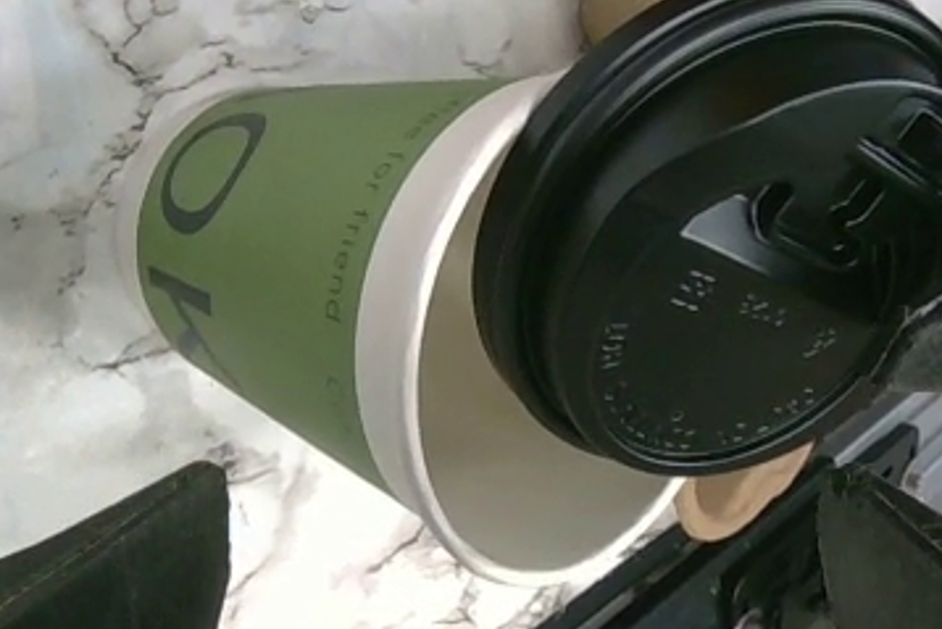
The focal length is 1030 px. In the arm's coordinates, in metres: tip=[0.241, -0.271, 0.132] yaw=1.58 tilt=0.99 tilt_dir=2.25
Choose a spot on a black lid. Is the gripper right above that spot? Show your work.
Black lid: at (732, 219)
Going straight down, the gripper lands at: (256, 389)
Gap right in the image ≈ 0.022 m
Gap up in the image ≈ 0.038 m
Image right, in the arm's axes = (cos(yaw), sin(yaw)) = (cos(1.58), sin(1.58)) = (-0.009, 1.000)
Image up, in the arm's axes = (-sin(yaw), cos(yaw)) = (-1.000, -0.009)
Move = gap right × image right + gap up × image up = 0.022 × (-0.009, 1.000) + 0.038 × (-1.000, -0.009) = (-0.038, 0.022) m
Target = tip + move = (0.241, -0.271) + (-0.038, 0.022) = (0.203, -0.249) m
Length of the move = √((-0.038)² + 0.022²) = 0.044 m
Lined up (within 0.02 m)? 0.044 ≥ 0.02, so no
